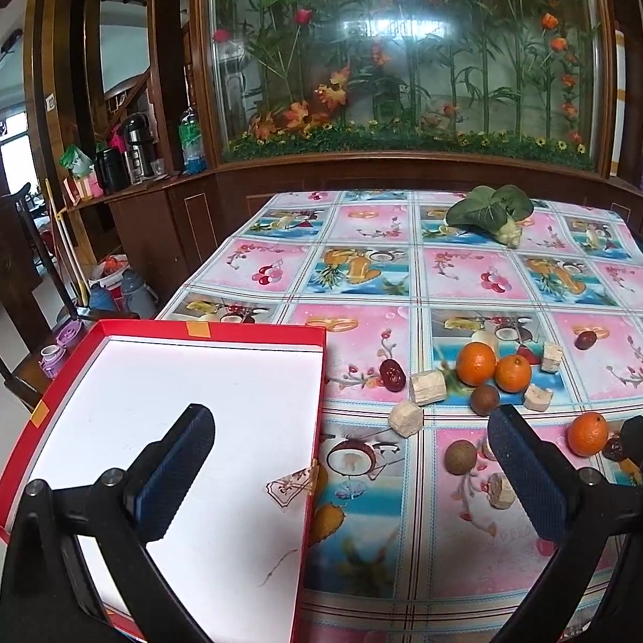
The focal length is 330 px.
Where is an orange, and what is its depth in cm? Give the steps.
Location: (474, 363)
Opposite edges: (470, 386), (480, 342)
Apparent size = sqrt((480 - 470)^2 + (386 - 342)^2) = 45 px
Physical size: about 3.6 cm
Distance from the camera = focal length * physical size / apparent size = 330 * 3.6 / 45 = 26.4 cm
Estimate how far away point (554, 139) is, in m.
1.103
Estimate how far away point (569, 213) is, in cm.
52.7
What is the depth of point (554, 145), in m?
1.110
